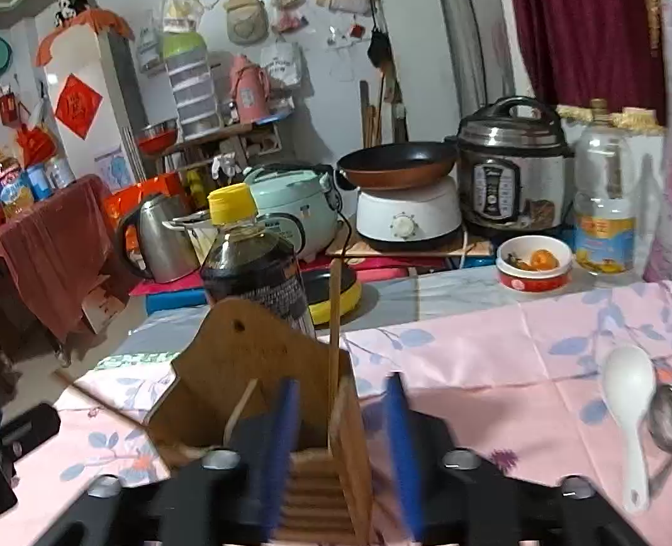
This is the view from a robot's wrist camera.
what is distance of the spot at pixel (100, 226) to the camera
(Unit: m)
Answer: 1.787 metres.
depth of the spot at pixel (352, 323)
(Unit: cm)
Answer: 59.4 centimetres.
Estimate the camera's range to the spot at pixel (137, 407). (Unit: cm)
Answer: 46.4 centimetres.
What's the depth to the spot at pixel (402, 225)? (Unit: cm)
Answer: 73.2 centimetres.
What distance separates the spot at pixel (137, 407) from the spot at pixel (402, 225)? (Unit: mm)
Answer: 558 millimetres.
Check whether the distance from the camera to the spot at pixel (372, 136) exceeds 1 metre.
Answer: Yes.
